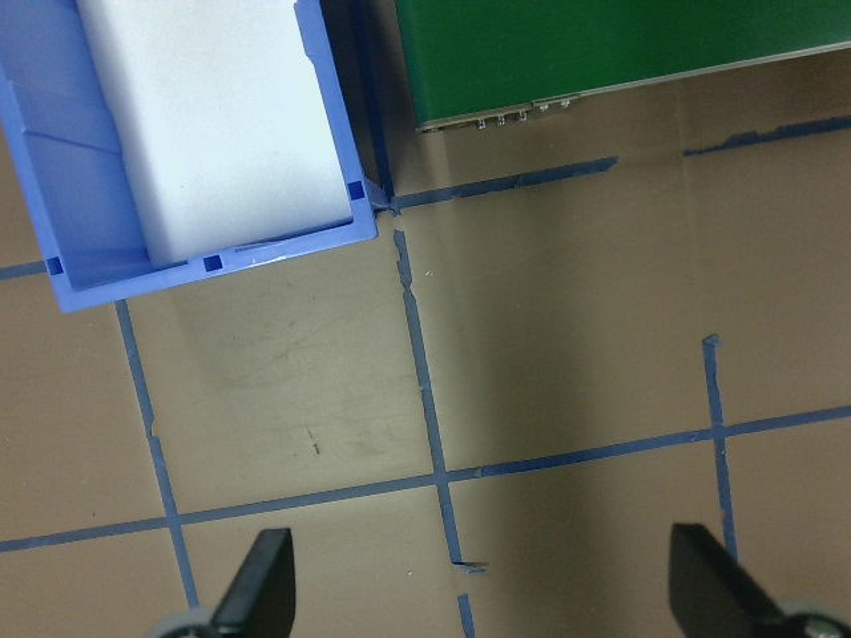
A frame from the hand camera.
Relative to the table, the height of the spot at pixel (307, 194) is 1.5 cm.
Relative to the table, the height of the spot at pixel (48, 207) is 11.8 cm.
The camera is 51.1 cm above the table.
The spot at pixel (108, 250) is 7.0 cm above the table.
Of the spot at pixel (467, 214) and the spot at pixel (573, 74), the spot at pixel (573, 74) is higher.
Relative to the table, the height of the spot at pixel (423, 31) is 7.8 cm.
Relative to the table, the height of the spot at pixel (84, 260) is 10.0 cm.
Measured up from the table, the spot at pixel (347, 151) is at 10.2 cm.
